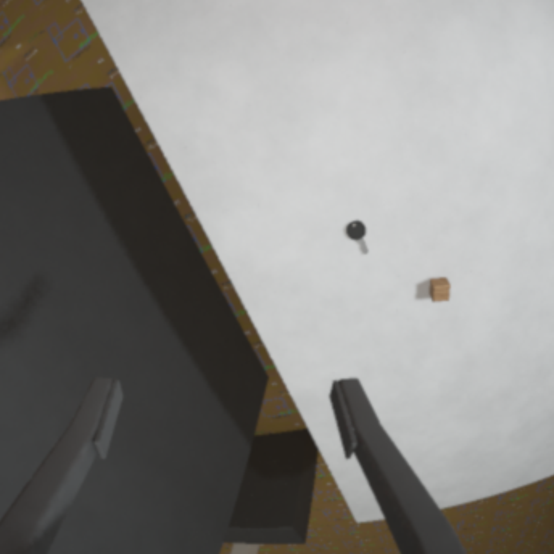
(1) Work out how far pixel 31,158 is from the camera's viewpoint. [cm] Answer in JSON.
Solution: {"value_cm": 58.6}
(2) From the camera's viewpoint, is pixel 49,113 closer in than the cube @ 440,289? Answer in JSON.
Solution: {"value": false}
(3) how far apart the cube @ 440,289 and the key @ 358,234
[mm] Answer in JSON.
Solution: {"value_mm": 116}
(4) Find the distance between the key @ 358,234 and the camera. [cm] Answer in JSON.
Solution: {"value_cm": 40.6}
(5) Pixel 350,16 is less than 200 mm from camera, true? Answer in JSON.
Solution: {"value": false}
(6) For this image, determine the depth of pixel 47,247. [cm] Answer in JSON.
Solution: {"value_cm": 58.4}
